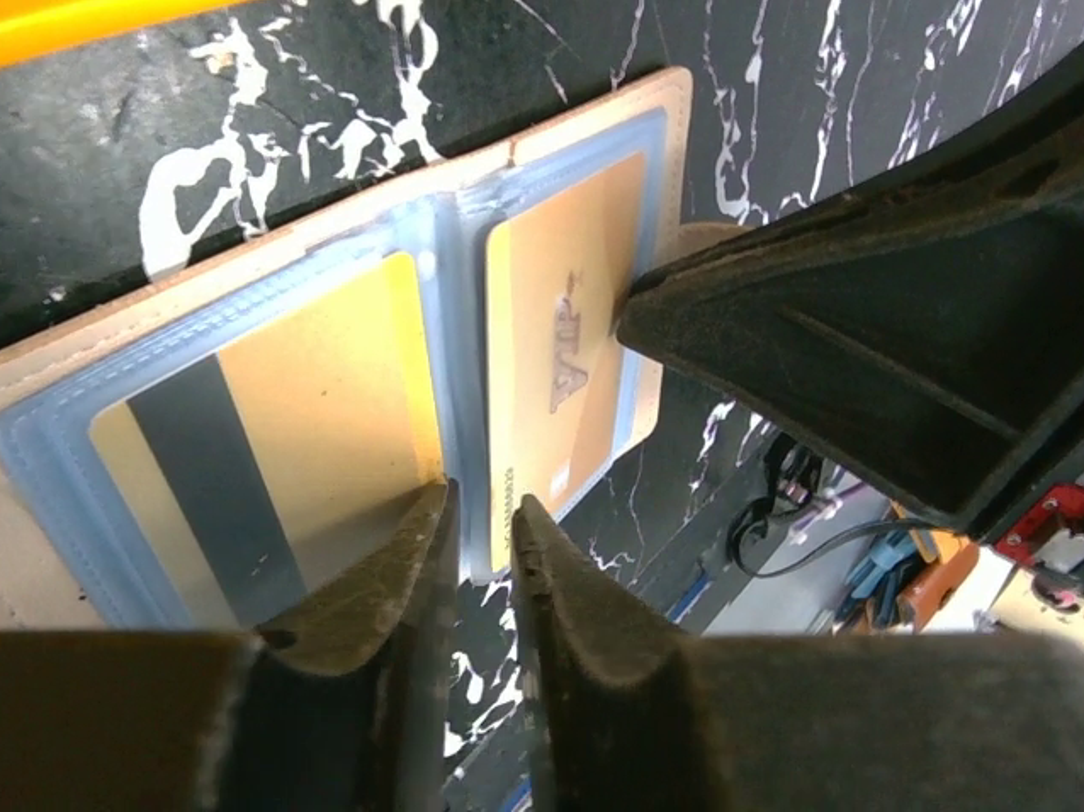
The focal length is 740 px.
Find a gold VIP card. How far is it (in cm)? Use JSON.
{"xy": [272, 454], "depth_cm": 11.5}
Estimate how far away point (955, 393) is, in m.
0.13
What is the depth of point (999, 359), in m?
0.13
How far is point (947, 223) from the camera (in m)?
0.12
